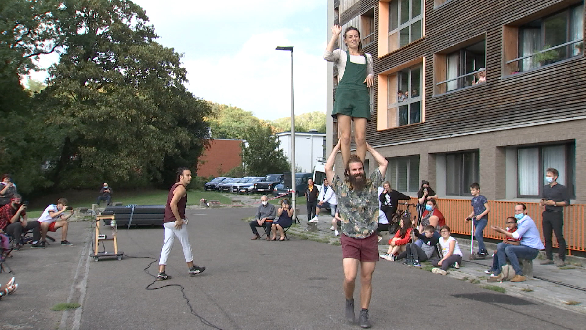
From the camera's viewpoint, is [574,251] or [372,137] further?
[372,137]

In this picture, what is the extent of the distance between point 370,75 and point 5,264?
8443 millimetres

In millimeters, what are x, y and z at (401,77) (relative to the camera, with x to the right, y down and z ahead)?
(4297, -3473, 21281)

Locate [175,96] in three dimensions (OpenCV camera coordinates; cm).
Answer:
(-951, -559, 4353)

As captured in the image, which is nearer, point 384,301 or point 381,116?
point 384,301

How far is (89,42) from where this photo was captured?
39531 millimetres

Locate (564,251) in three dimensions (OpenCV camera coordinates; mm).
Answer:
(5559, 1767, 10984)

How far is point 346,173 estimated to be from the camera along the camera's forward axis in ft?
20.1

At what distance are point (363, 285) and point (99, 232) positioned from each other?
7609 mm

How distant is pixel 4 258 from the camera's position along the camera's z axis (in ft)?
34.2

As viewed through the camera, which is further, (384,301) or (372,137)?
(372,137)

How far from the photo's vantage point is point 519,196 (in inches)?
571

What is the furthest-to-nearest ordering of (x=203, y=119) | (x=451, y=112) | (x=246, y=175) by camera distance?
(x=246, y=175) > (x=203, y=119) > (x=451, y=112)

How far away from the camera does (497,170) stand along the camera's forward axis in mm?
14797

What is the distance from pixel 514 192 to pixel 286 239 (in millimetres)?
6666

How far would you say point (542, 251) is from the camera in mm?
12102

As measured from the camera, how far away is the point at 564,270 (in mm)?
10602

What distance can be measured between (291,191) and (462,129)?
1025 centimetres

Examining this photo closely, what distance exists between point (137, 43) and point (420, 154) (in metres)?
30.2

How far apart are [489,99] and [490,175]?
219 centimetres

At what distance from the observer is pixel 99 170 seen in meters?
39.7

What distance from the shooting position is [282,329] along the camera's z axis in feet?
19.9

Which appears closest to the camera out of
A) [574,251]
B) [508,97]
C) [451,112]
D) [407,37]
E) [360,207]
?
[360,207]
